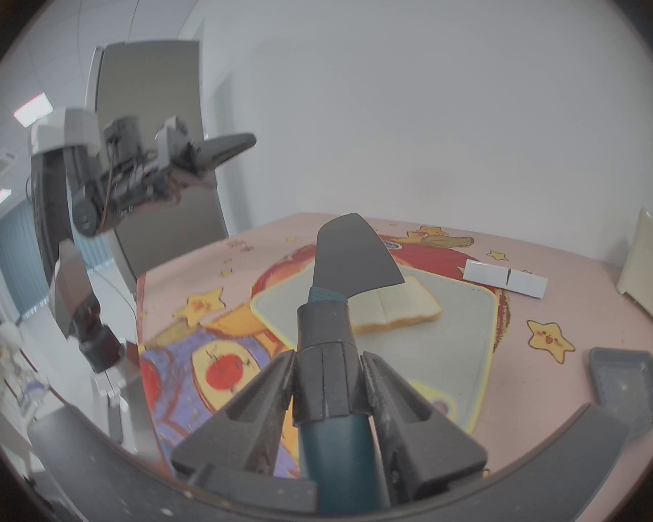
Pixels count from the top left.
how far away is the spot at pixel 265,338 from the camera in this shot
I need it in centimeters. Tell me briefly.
18 cm, roughly.

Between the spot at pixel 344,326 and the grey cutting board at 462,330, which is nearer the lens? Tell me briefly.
That's the spot at pixel 344,326.

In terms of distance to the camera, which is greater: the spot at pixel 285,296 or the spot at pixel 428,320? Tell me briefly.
I think the spot at pixel 285,296.

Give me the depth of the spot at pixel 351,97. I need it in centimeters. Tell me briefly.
Somewhere near 43 cm.

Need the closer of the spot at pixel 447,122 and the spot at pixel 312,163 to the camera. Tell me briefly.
The spot at pixel 447,122.

